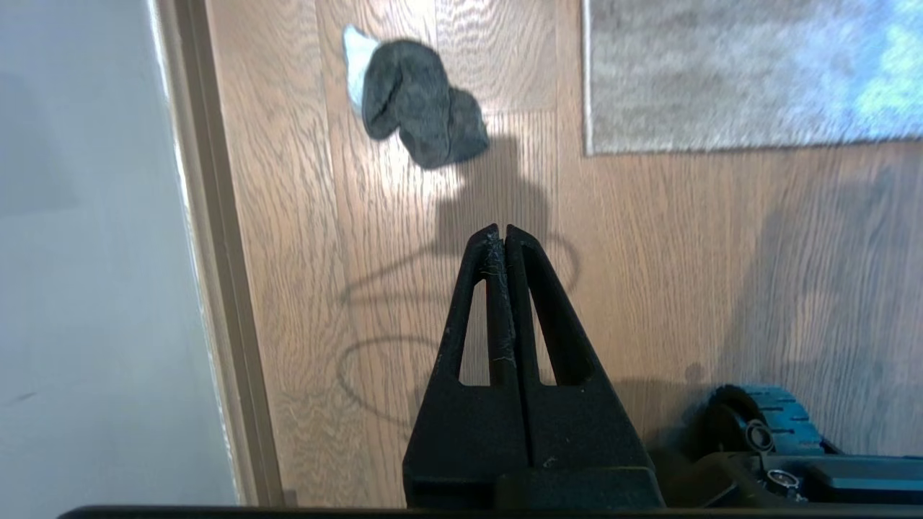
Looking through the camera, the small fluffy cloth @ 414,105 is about 44 cm away.
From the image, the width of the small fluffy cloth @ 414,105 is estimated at 14 cm.
